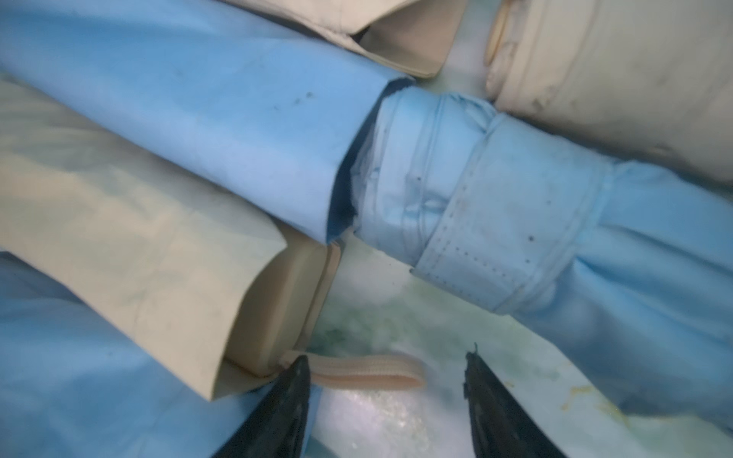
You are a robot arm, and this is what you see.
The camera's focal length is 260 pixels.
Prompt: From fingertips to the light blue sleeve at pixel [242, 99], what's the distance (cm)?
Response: 9.7

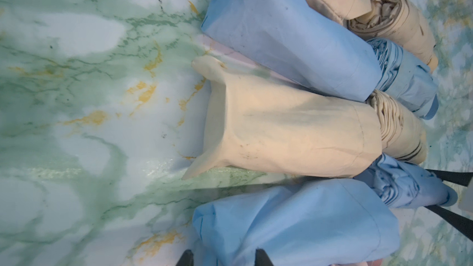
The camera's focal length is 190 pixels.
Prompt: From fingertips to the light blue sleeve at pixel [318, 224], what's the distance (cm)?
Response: 7.5

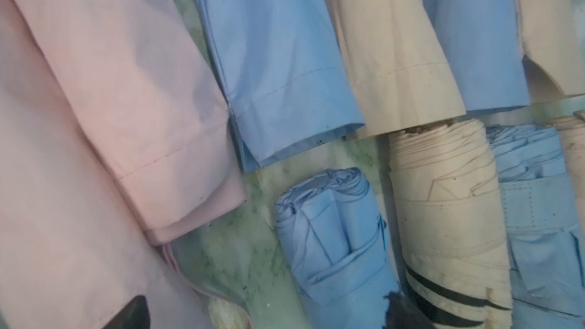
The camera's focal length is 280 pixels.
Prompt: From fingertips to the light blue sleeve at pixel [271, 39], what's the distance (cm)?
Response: 10.7

